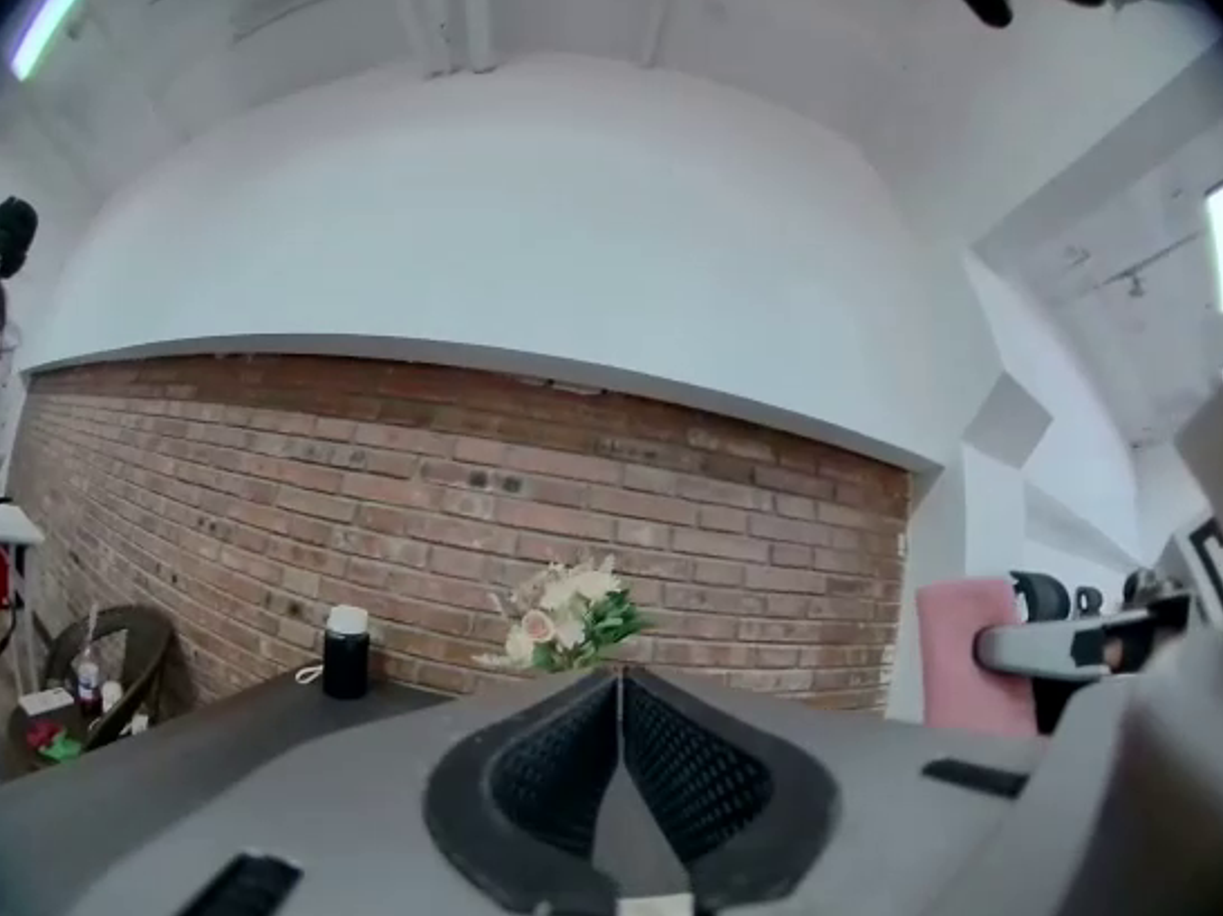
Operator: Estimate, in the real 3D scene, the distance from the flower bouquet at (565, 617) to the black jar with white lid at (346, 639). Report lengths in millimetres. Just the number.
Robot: 406
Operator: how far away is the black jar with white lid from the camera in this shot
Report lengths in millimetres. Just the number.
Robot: 468
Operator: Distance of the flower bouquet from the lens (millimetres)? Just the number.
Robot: 436
